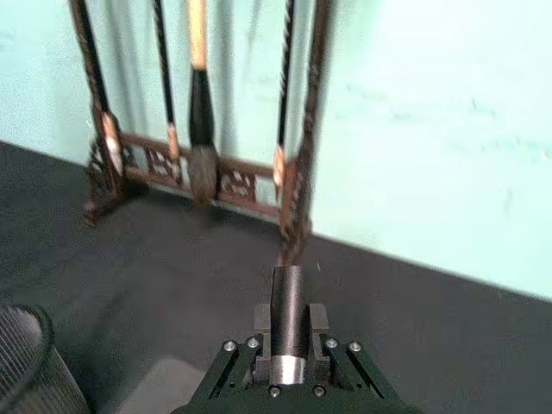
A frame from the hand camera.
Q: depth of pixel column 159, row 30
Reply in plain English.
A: The z-distance from the camera to pixel column 159, row 30 is 29.4cm.
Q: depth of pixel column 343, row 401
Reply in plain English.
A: The z-distance from the camera to pixel column 343, row 401 is 9.9cm.
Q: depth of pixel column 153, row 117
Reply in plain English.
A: The z-distance from the camera to pixel column 153, row 117 is 44.1cm.
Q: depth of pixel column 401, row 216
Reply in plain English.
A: The z-distance from the camera to pixel column 401, row 216 is 36.4cm.
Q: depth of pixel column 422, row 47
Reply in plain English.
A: The z-distance from the camera to pixel column 422, row 47 is 28.0cm.
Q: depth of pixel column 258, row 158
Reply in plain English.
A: The z-distance from the camera to pixel column 258, row 158 is 40.5cm.
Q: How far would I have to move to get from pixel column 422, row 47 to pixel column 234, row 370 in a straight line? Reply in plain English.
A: Straight-line distance, pixel column 422, row 47 to pixel column 234, row 370: 28.4cm.
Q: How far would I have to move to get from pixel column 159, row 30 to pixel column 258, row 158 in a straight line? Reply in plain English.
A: A straight line from pixel column 159, row 30 to pixel column 258, row 158 would be 16.8cm long.
